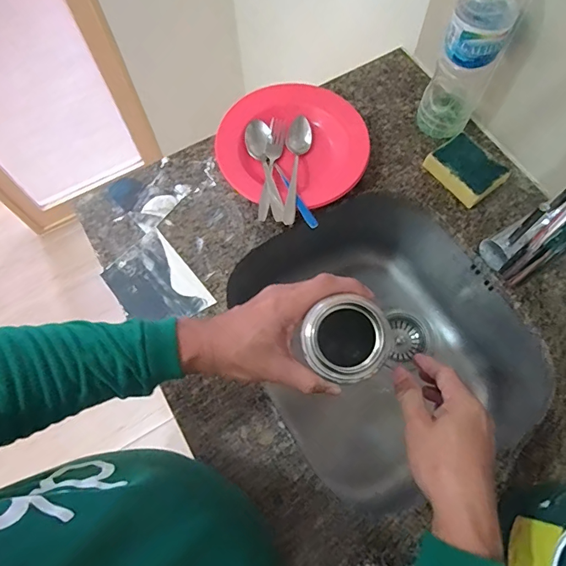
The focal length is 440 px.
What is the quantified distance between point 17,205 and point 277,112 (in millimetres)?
1268

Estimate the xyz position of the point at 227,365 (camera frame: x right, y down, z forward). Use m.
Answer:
(-0.050, 0.074, 0.392)

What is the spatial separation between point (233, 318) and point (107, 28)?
130.6cm

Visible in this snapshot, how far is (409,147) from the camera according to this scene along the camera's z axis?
0.66m

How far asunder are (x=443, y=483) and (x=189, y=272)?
0.39 metres

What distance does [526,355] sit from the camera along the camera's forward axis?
666mm

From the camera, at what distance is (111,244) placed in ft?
2.02

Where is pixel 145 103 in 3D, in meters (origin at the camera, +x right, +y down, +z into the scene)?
(-0.494, -0.642, 1.562)

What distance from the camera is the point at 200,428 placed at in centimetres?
51.8

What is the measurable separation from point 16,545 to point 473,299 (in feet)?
2.31

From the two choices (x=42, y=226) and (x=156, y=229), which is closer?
(x=156, y=229)

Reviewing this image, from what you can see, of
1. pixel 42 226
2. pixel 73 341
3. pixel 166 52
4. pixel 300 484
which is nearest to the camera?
pixel 73 341

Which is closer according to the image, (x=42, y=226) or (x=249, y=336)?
(x=249, y=336)

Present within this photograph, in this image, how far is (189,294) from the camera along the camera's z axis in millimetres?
576

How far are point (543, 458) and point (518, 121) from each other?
44.3cm

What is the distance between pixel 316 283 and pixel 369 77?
0.48 metres

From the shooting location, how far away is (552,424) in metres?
0.51

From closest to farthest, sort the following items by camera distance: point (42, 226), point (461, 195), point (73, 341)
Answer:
point (73, 341) < point (461, 195) < point (42, 226)

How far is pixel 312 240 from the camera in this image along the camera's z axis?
0.81m

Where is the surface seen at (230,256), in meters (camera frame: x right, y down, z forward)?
(-0.072, -0.036, 0.601)

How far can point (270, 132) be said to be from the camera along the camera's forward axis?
2.123 feet

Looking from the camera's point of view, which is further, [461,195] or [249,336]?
[461,195]

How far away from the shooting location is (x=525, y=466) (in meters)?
0.50
